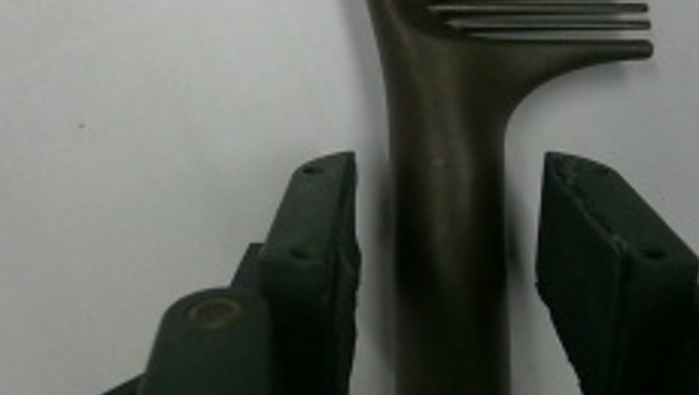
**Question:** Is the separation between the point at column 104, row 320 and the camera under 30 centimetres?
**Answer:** Yes.

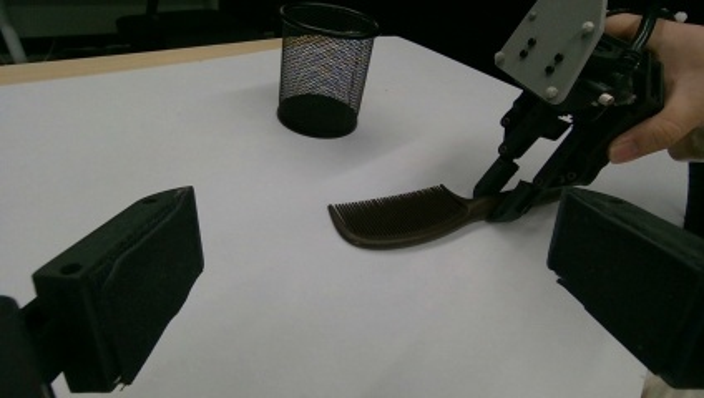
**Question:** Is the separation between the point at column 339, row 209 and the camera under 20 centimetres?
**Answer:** No.

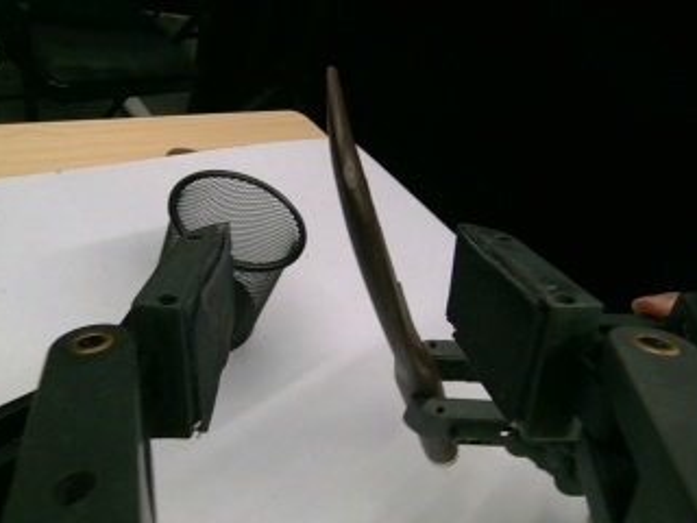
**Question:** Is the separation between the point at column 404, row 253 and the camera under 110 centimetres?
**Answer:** Yes.

